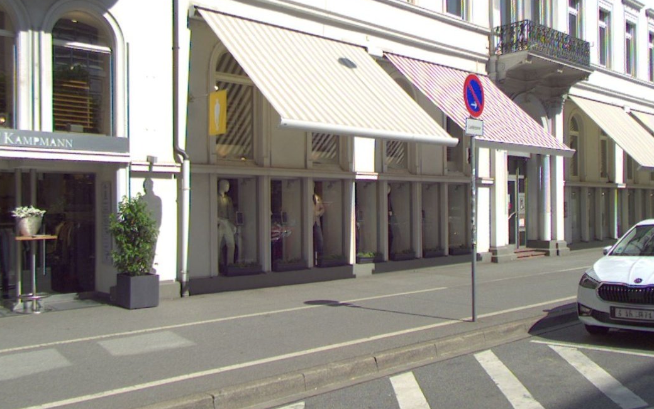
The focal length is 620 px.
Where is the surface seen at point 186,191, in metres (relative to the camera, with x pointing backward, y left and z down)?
(-10.68, 2.44, -0.21)

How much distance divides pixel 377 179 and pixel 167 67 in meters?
5.90

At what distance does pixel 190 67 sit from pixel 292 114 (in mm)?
2736

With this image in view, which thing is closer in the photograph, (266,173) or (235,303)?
(235,303)

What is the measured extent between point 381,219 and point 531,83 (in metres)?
7.52

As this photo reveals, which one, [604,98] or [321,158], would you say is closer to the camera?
[321,158]

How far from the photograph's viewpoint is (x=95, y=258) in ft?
35.2

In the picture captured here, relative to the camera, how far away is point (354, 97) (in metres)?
11.4

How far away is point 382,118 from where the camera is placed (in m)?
11.1

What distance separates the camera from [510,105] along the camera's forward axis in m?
16.0

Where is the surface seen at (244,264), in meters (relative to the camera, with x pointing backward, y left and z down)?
(-11.77, 1.56, 1.10)

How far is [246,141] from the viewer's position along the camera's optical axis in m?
12.7

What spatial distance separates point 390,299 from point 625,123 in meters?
15.0

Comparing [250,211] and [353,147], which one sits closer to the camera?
[250,211]

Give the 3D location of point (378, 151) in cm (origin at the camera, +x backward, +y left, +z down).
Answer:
(-1450, -118, -116)

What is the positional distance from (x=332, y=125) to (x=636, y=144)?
46.9 ft

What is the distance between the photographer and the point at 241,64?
9.88 m

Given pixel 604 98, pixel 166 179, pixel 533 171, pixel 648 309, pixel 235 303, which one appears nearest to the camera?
pixel 648 309

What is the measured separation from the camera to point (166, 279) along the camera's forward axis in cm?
1056

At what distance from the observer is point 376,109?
11442mm

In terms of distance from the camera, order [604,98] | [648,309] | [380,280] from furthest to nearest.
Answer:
[604,98]
[380,280]
[648,309]

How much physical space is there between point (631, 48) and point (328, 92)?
1951cm

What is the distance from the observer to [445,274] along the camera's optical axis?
14.4 m
